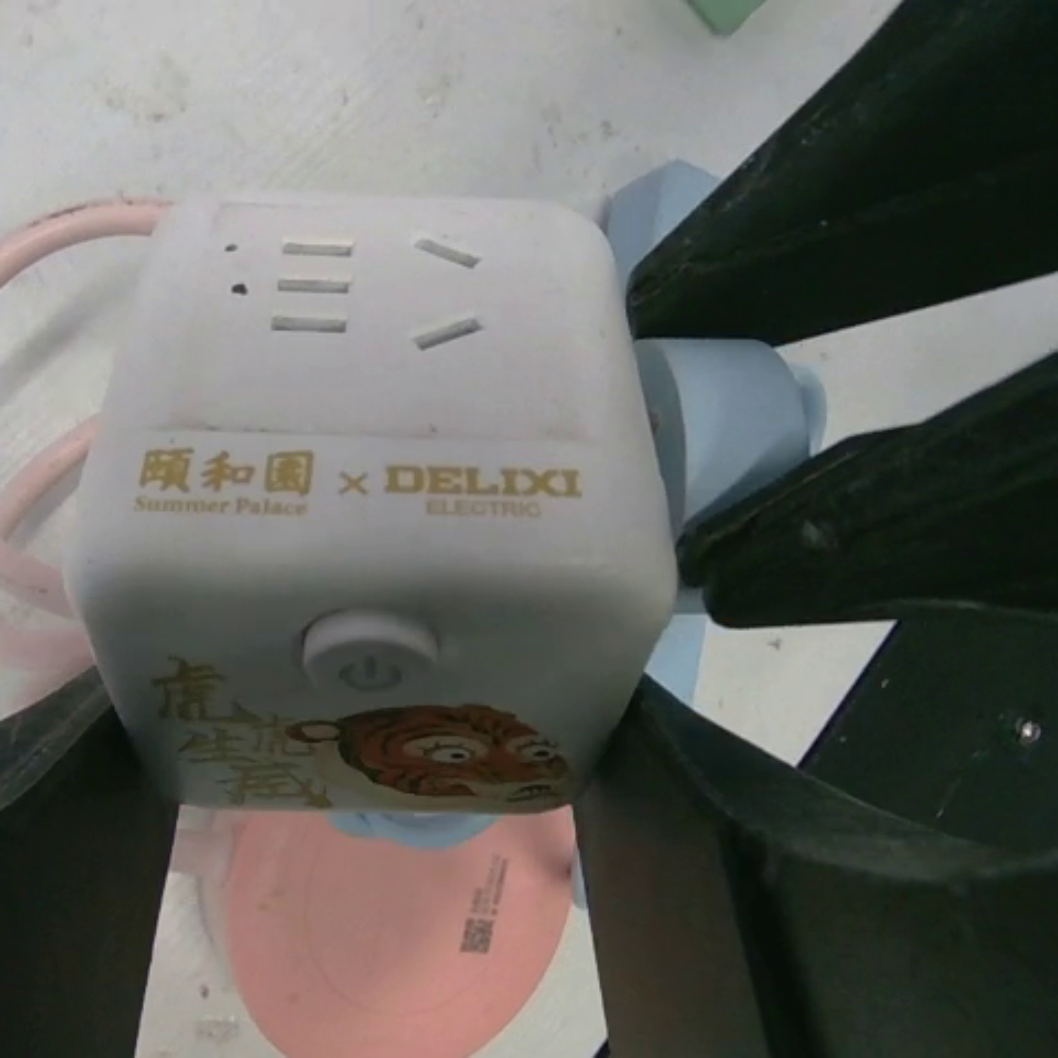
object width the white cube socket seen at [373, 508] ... 2.1 in
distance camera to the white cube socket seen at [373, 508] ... 3.3 in
